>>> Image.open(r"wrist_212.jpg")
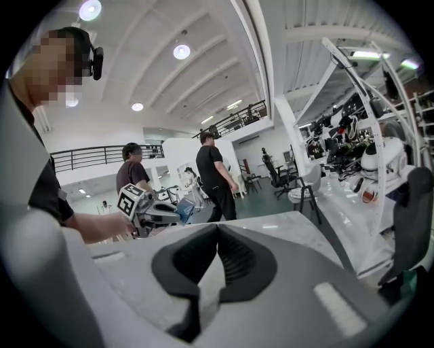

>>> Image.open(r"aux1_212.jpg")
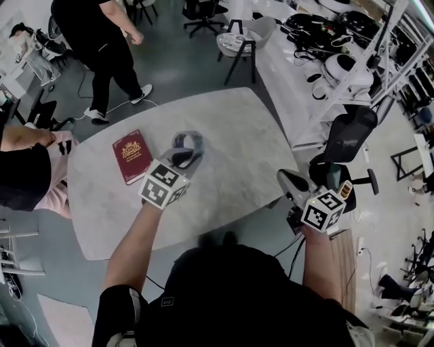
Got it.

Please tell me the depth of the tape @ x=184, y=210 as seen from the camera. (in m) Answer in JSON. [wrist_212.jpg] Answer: {"value_m": 0.30}
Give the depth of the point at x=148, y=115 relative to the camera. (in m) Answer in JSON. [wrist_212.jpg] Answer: {"value_m": 5.49}
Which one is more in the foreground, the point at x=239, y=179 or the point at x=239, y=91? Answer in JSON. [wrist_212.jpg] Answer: {"value": "point at x=239, y=179"}
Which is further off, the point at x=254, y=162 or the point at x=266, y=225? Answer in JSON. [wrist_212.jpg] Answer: {"value": "point at x=254, y=162"}
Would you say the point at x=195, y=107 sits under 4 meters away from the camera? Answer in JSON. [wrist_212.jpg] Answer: {"value": false}
